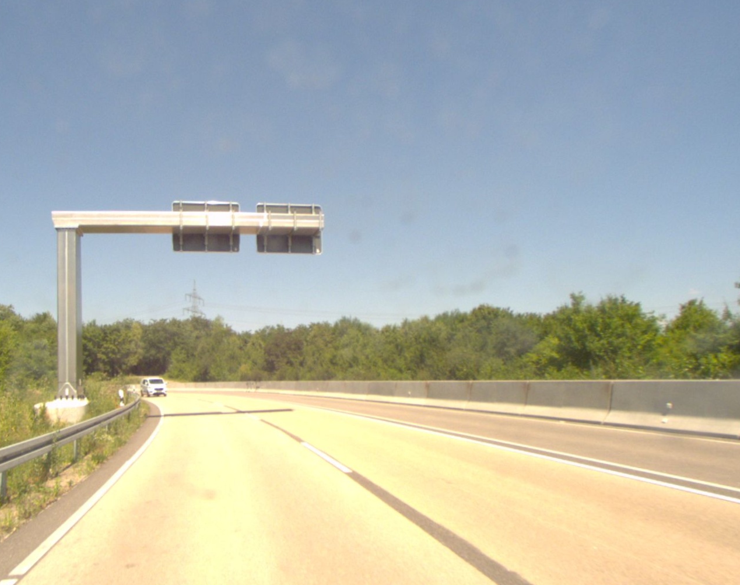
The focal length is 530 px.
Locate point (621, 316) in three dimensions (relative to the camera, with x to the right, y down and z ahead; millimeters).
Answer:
(11601, 1434, 29797)

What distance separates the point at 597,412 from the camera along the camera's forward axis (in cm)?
1578

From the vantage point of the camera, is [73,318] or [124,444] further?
[73,318]

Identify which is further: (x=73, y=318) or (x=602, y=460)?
(x=73, y=318)

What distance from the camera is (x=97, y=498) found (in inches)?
257

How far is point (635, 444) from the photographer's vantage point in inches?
478

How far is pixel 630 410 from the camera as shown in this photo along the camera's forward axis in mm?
14859

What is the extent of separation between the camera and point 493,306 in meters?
67.7

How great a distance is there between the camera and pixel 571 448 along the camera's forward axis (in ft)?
38.0

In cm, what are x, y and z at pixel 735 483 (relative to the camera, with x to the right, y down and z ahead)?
(472, 263, 821)

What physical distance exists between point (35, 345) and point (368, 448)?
128ft

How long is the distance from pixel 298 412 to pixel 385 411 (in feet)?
12.8

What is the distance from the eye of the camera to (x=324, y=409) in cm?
2463

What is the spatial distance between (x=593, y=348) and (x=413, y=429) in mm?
15322

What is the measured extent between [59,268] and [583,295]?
2462cm

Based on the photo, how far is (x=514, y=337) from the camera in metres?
56.9

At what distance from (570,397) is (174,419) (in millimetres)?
14287

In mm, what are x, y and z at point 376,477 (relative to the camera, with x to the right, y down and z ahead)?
(70, 2969, 8516)

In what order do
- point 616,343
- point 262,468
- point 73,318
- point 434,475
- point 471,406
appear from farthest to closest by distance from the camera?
point 616,343 → point 471,406 → point 73,318 → point 262,468 → point 434,475

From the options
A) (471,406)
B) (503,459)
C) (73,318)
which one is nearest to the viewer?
(503,459)

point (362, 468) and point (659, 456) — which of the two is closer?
point (362, 468)

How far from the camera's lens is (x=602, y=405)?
15732mm

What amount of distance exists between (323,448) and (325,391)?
26.9 m
